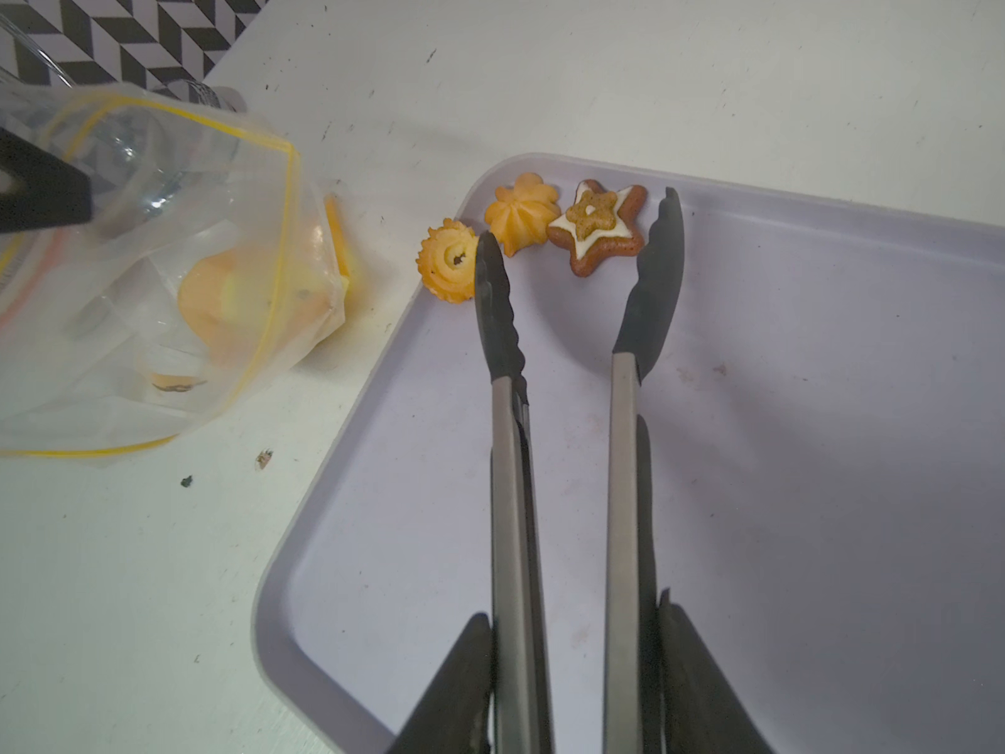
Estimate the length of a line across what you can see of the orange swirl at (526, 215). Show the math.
Real span ≈ 3.6 cm
Edges: (510, 186), (541, 243)
Span in the image = √((541 - 510)² + (243 - 186)²) = 65 px
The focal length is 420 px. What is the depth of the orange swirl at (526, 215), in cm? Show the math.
Distance from the camera = focal length × real span / span in the image = 420 × 3.6 / 65 = 23.3 cm
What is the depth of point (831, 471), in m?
0.16
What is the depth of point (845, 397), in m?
0.17
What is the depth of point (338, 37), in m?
0.37
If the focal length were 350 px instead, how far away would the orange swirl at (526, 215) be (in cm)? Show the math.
Distance from the camera = focal length × real span / span in the image = 350 × 3.6 / 65 = 19.4 cm
